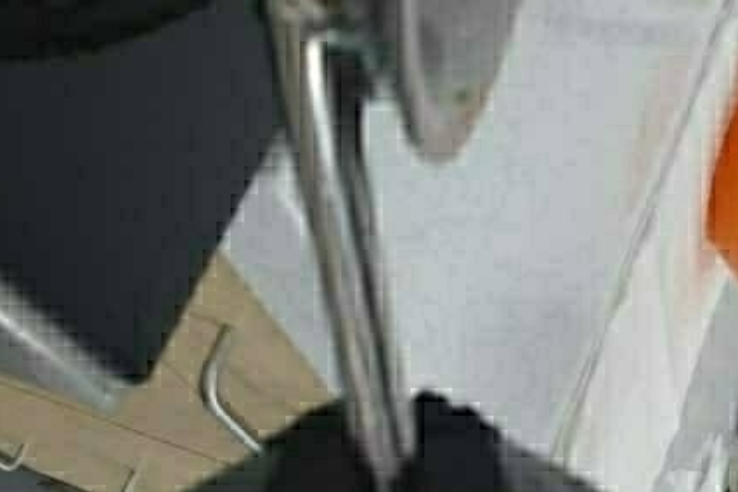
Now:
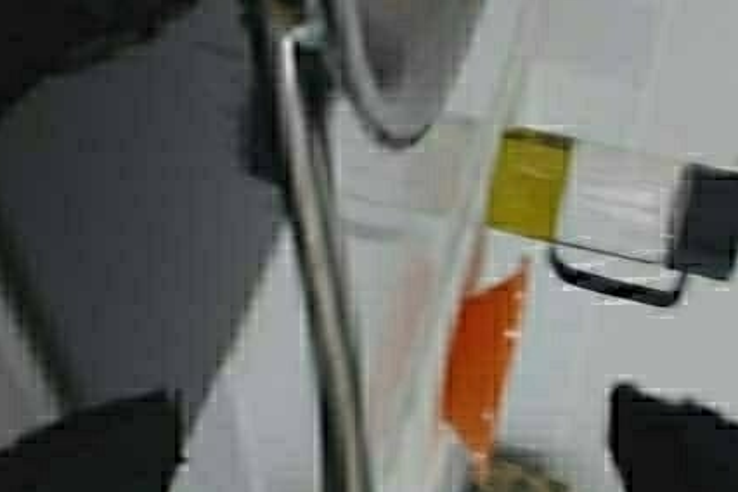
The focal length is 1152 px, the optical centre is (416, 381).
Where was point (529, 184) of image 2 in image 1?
out of view
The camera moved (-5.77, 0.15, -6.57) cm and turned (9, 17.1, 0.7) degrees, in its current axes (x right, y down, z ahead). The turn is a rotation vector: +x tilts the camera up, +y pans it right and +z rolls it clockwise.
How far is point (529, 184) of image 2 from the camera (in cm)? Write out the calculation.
Match in image 1: out of view, so can't triangulate
Depth by eye ≈ 83.2 cm
